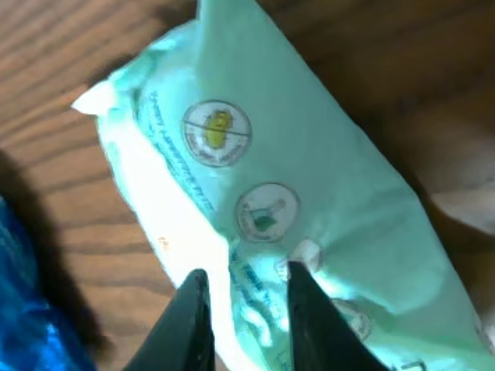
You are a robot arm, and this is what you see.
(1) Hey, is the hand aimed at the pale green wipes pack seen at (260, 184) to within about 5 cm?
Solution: yes
